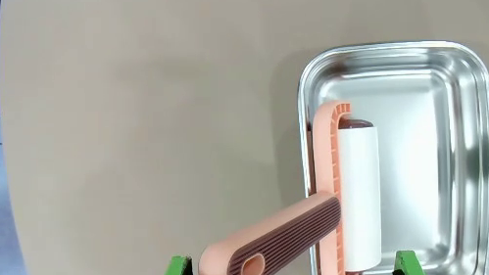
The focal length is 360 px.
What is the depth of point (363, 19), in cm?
25.8
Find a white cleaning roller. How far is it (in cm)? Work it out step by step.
Position in the image: (358, 136)
Opposite edges: (357, 120), (364, 269)
Size in pixels = sqrt((364 - 357)^2 + (269 - 120)^2) = 149 px
Real size: about 10.3 cm
Distance = focal length * real size / size in pixels = 360 * 10.3 / 149 = 24.9 cm
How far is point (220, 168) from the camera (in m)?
0.287
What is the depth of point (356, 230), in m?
0.231
